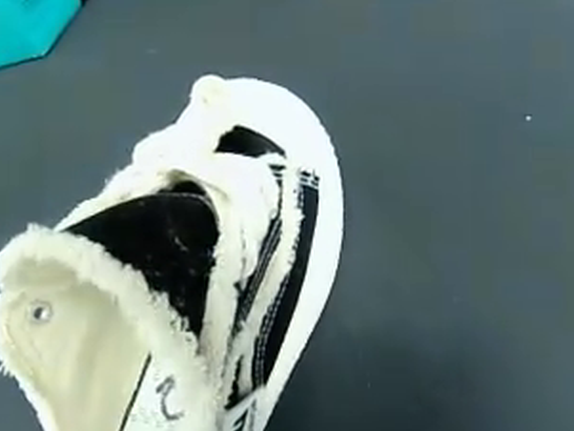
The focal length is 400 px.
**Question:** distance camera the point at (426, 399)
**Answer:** Approximately 17.5 centimetres

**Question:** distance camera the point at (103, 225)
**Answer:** Approximately 10.7 centimetres

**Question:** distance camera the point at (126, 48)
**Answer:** Approximately 31.0 centimetres

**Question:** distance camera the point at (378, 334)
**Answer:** Approximately 19.1 centimetres

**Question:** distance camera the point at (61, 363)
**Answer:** Approximately 13.3 centimetres

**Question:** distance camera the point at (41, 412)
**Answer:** Approximately 12.6 centimetres

